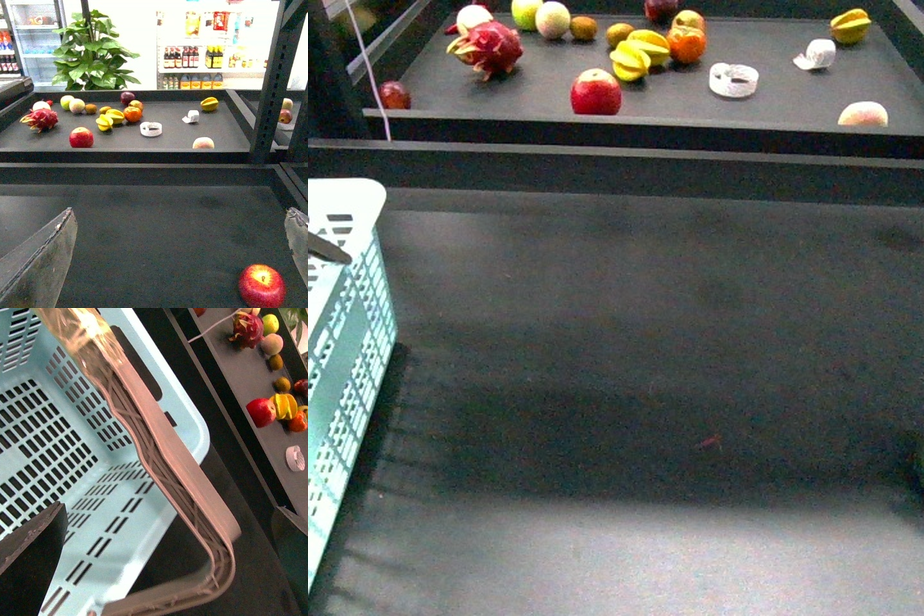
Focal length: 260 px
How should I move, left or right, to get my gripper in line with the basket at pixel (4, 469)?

Left.

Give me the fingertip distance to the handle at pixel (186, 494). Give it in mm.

~28 millimetres.

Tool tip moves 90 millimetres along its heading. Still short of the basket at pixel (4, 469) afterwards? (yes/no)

Yes.

